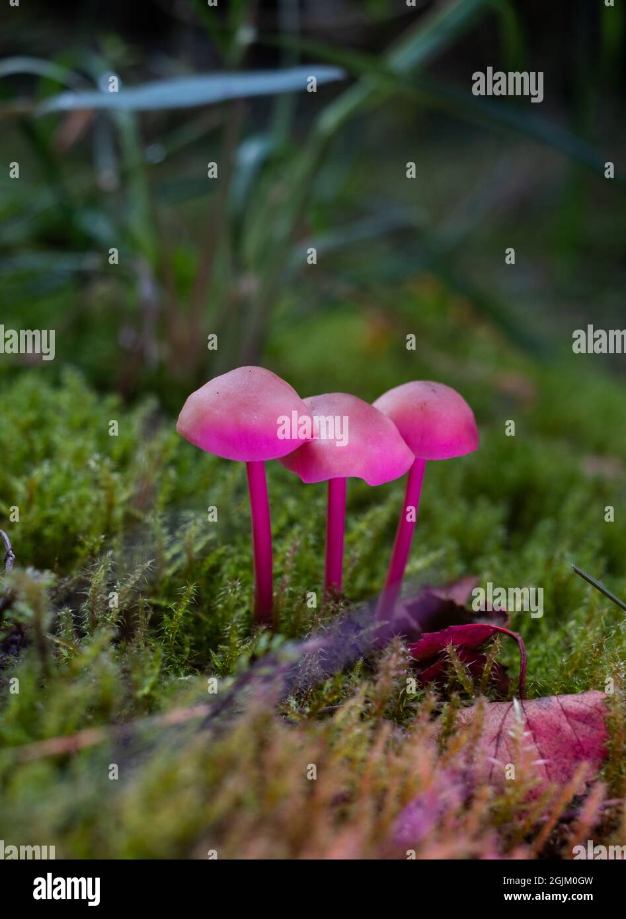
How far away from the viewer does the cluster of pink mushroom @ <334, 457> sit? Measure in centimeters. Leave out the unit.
18.0
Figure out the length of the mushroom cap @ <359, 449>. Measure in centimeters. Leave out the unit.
2.6
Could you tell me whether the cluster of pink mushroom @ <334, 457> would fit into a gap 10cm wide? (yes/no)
yes
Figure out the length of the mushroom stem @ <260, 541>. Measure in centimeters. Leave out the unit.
3.6
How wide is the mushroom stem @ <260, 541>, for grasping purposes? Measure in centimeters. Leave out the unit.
0.4
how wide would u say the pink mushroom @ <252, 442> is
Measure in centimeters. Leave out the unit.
2.5
